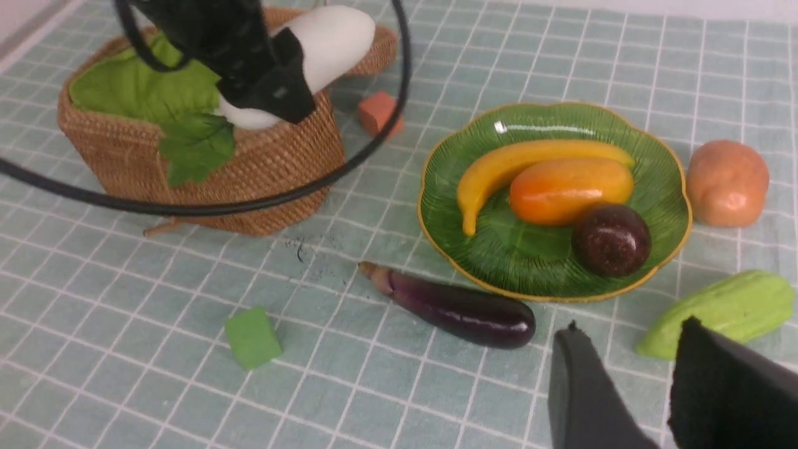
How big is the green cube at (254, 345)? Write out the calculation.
Real size ~ 5.0 cm
Opposite edges: (240, 313), (263, 364)
Size in pixels = sqrt((263 - 240)**2 + (364 - 313)**2) = 56 px
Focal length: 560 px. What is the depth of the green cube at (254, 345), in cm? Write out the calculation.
Distance from the camera = focal length * real size / size in pixels = 560 * 5.0 / 56 = 50.0 cm
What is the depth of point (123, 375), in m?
0.518
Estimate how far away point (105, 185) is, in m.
0.621
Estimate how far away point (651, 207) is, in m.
0.557
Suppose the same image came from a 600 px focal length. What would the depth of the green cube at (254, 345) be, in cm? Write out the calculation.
Distance from the camera = focal length * real size / size in pixels = 600 * 5.0 / 56 = 53.6 cm
